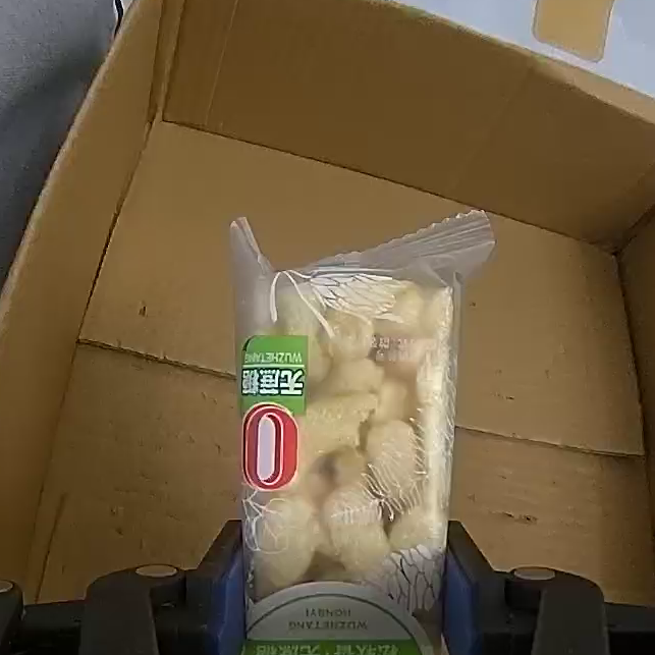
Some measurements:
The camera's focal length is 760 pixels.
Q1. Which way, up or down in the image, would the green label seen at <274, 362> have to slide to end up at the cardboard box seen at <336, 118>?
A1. up

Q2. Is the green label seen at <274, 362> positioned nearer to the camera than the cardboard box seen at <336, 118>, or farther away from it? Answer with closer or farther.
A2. closer

